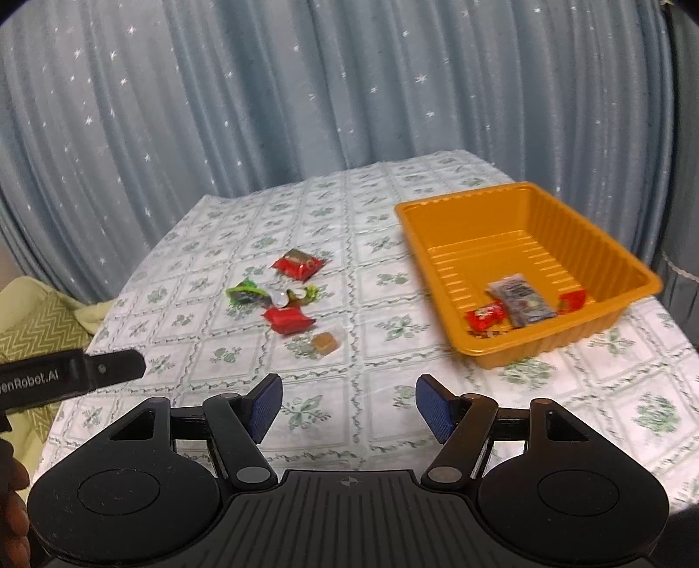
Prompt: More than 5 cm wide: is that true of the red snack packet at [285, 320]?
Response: no

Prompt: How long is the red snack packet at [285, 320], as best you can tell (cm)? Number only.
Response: 5.1

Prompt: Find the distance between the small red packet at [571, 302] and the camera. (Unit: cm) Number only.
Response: 27.2

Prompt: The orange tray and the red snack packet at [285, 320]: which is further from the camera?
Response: orange tray

